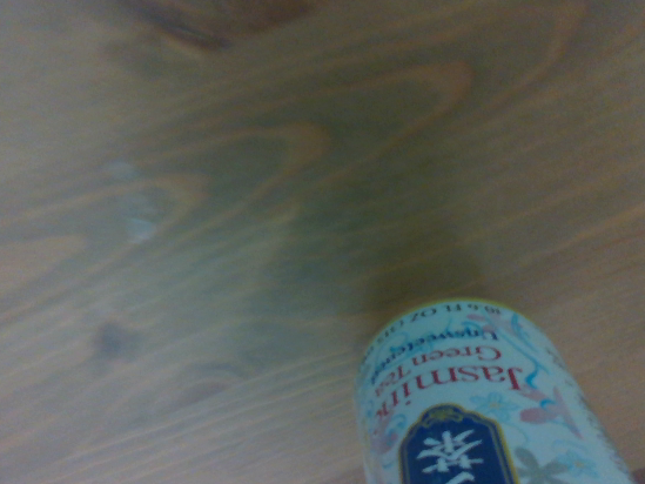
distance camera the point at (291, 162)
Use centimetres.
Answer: 20.7 centimetres
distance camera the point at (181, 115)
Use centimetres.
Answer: 19.8 centimetres
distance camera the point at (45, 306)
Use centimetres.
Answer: 21.0 centimetres
